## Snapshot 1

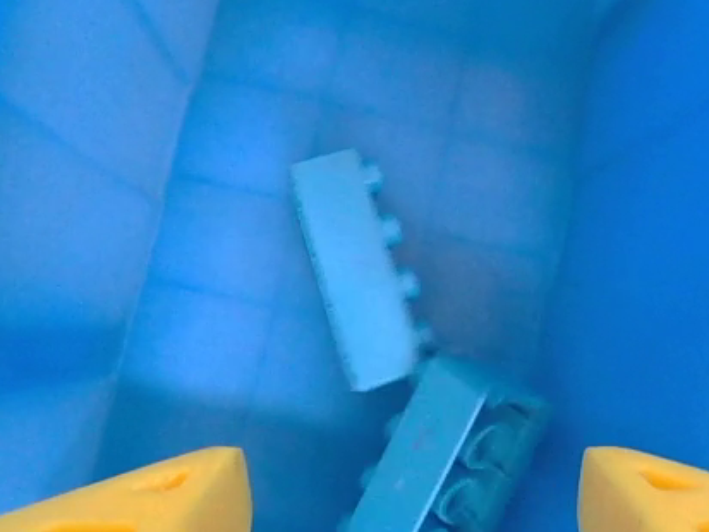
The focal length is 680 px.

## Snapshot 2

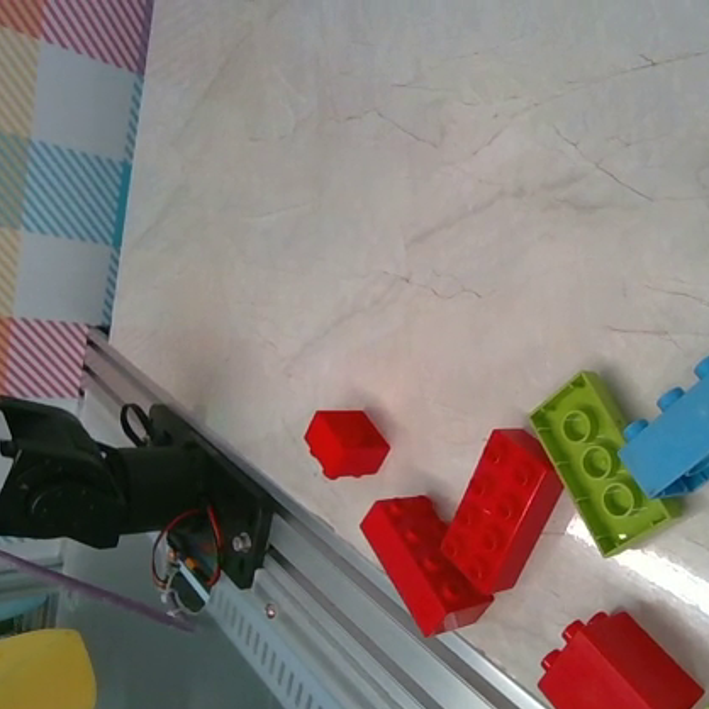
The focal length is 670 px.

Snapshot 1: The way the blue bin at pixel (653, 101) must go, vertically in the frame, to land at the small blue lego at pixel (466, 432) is down.
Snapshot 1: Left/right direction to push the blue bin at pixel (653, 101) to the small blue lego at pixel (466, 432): left.
